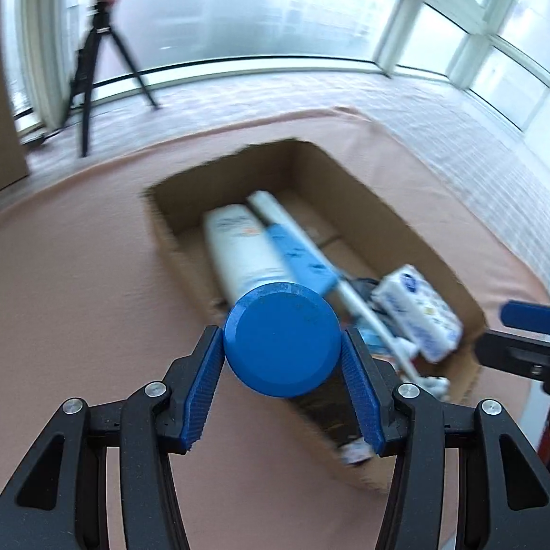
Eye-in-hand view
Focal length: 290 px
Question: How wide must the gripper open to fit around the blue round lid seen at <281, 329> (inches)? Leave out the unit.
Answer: 1.9

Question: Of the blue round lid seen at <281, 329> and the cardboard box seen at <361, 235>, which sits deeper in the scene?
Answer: cardboard box

